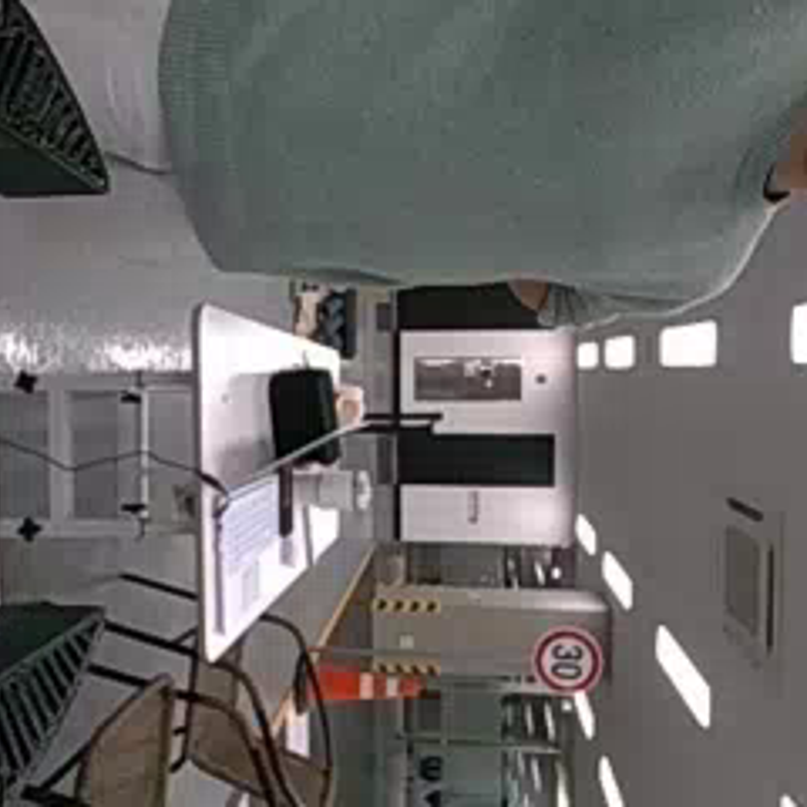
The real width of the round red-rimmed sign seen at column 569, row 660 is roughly 45 cm.
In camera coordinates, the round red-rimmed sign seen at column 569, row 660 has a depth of 479 cm.
